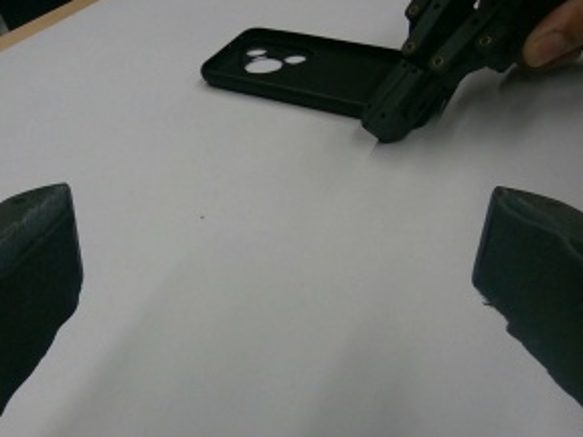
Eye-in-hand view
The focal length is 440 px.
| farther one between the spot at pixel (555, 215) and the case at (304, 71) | the case at (304, 71) |
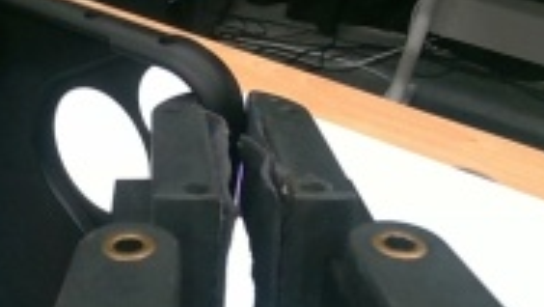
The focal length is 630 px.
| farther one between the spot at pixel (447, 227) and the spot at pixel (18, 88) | the spot at pixel (447, 227) |
